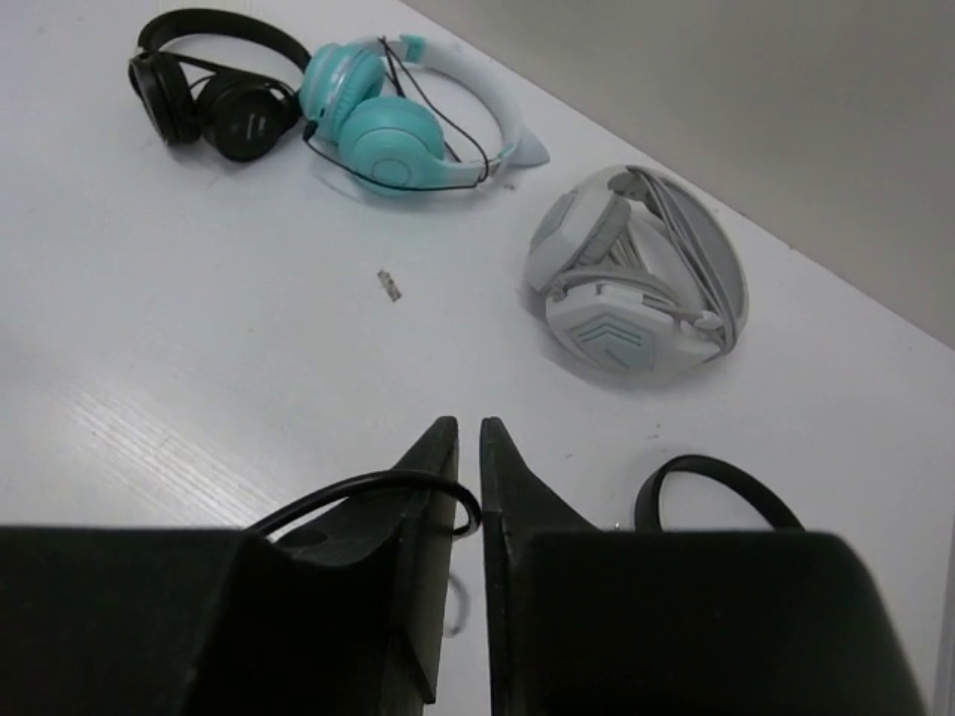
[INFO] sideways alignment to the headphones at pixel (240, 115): Left 19.8 cm.
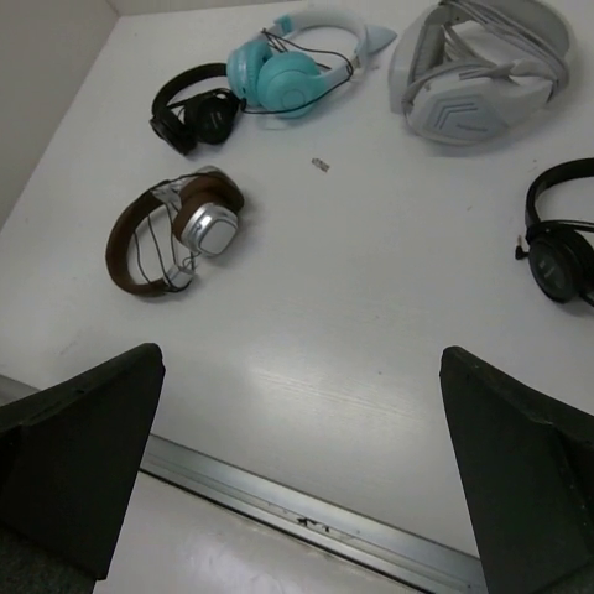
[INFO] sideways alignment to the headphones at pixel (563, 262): Right 22.3 cm.
